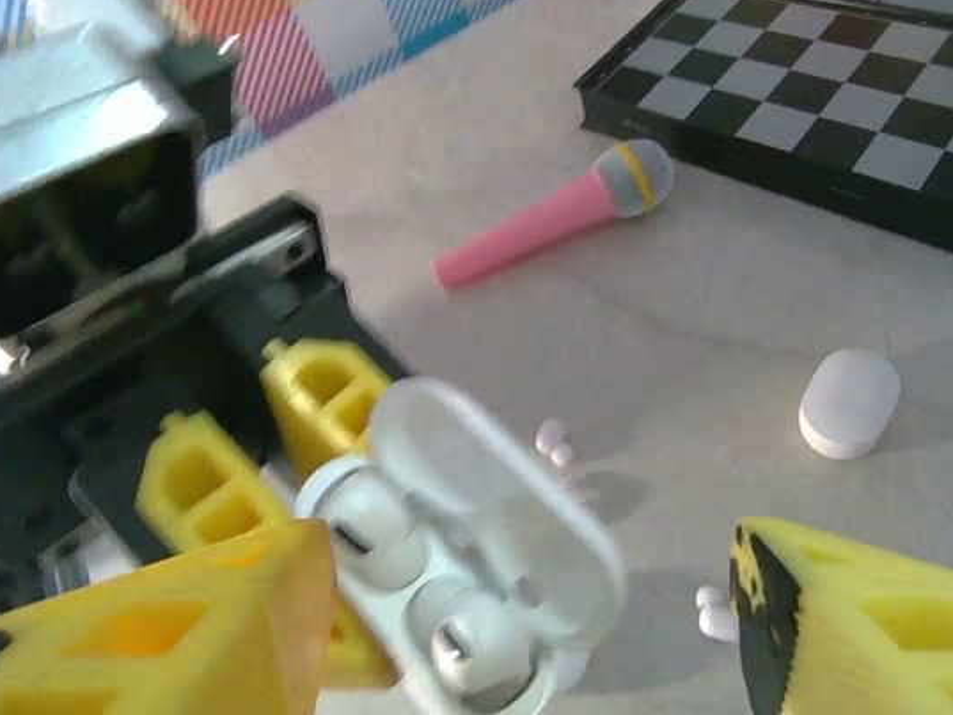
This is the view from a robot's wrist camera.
Image question: is the pink microphone seen at (547, 217) up or down from the closed white case seen at (849, 401)? -> up
From the camera's view, does the pink microphone seen at (547, 217) sit left or right of the gripper? -> right
Which sideways direction, as seen in the image, moves the gripper toward the closed white case seen at (849, 401)? -> right
Would going 0.8 m forward leave the gripper's fingertips short of the pink microphone seen at (547, 217)? Write 1 for yes and 0 for no. -> 0
